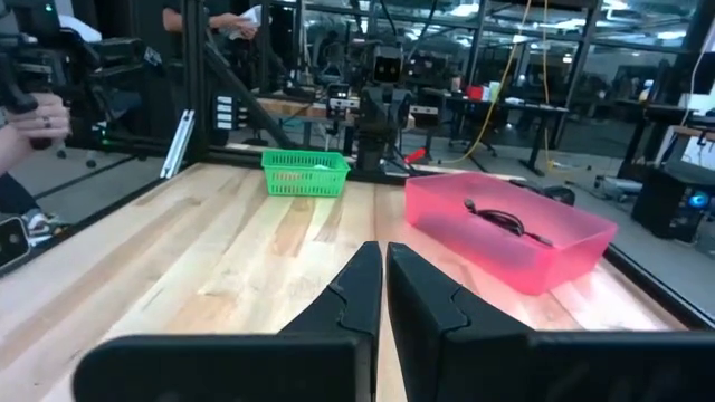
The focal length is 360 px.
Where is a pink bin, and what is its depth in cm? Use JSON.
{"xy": [532, 266], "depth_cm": 40.9}
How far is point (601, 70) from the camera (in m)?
4.352
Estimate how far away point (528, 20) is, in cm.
426.2
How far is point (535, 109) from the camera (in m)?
4.094
